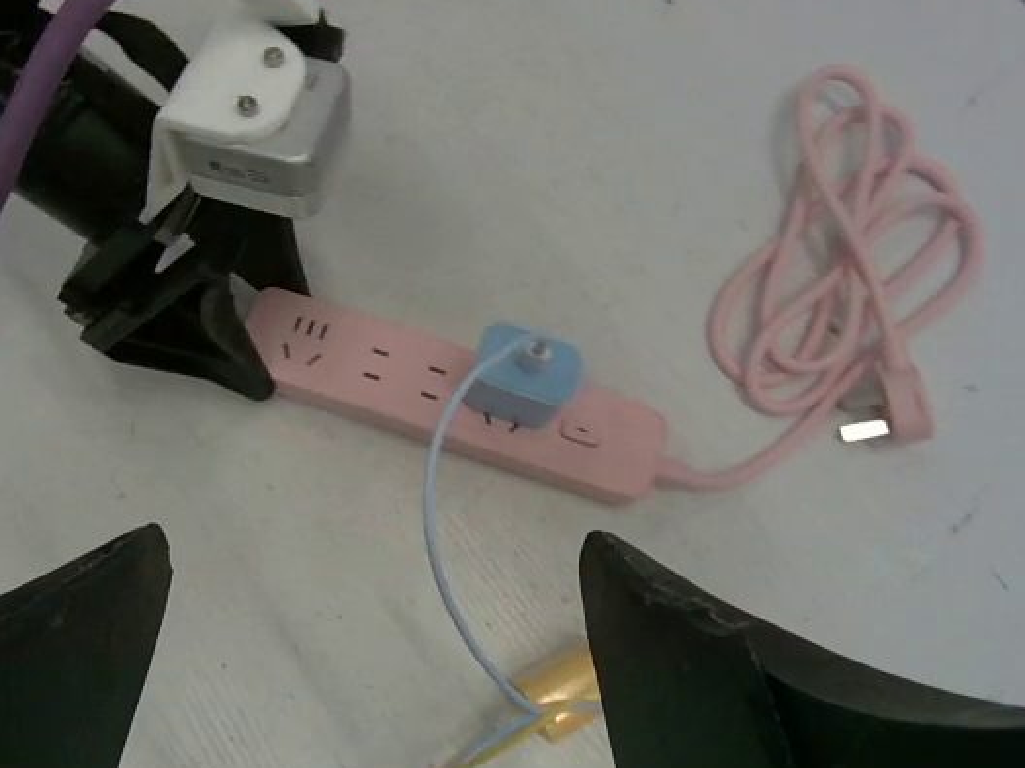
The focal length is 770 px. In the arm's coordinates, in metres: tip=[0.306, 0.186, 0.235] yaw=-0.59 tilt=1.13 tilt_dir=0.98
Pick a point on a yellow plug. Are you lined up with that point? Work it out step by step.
Yellow plug: pixel (564, 677)
Where the gripper would land, going straight down: (381, 610)
Gap right in the picture ~ 0.082 m
Gap up in the picture ~ -0.029 m
Picture right, in the arm's axes = (cos(yaw), sin(yaw)) = (cos(-0.59), sin(-0.59)) = (0.831, -0.556)
Picture up, in the arm's axes = (-sin(yaw), cos(yaw)) = (0.556, 0.831)
Move = gap right * picture right + gap up * picture up = 0.082 * (0.831, -0.556) + (-0.029) * (0.556, 0.831) = (0.052, -0.070) m
Goal = tip + move = (0.306, 0.186) + (0.052, -0.070) = (0.358, 0.116) m
Length of the move = sqrt(0.052**2 + (-0.070)**2) = 0.087 m
Lined up (within 0.02 m)? 0.087 >= 0.02, so no
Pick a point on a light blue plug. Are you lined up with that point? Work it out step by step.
Light blue plug: pixel (525, 391)
Where the gripper would land, going straight down: (381, 610)
Gap right in the picture ~ 0.058 m
Gap up in the picture ~ 0.086 m
Picture right, in the arm's axes = (cos(yaw), sin(yaw)) = (cos(-0.59), sin(-0.59)) = (0.831, -0.556)
Picture up, in the arm's axes = (-sin(yaw), cos(yaw)) = (0.556, 0.831)
Move = gap right * picture right + gap up * picture up = 0.058 * (0.831, -0.556) + 0.086 * (0.556, 0.831) = (0.096, 0.039) m
Goal = tip + move = (0.306, 0.186) + (0.096, 0.039) = (0.402, 0.225) m
Length of the move = sqrt(0.096**2 + 0.039**2) = 0.104 m
Lined up (within 0.02 m)? 0.104 >= 0.02, so no
